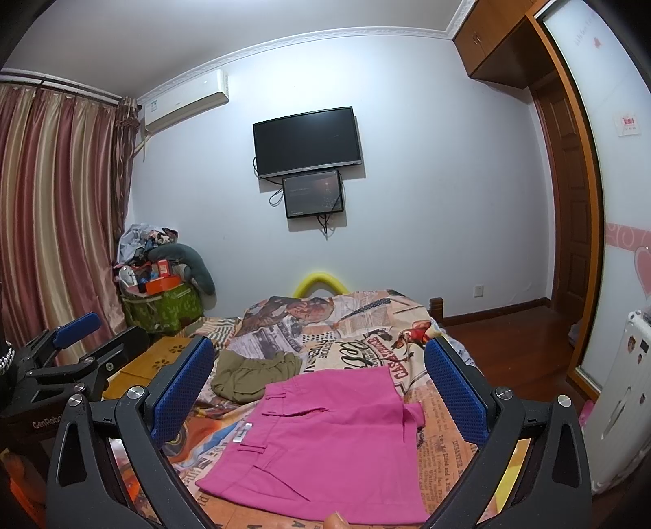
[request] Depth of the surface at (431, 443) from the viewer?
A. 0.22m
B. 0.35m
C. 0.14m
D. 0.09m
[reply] B.
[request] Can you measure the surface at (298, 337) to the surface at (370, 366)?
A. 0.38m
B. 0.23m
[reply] A.
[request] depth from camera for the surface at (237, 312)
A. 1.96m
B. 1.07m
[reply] A.
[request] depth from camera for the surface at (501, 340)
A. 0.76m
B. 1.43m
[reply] B.
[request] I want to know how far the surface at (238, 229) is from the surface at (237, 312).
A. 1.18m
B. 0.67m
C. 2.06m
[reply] B.
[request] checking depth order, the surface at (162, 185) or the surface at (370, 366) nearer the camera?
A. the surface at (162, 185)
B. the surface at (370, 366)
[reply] B.
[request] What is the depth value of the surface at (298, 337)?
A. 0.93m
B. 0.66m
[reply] A.
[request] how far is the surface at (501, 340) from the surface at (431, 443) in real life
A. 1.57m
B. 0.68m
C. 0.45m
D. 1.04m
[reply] A.
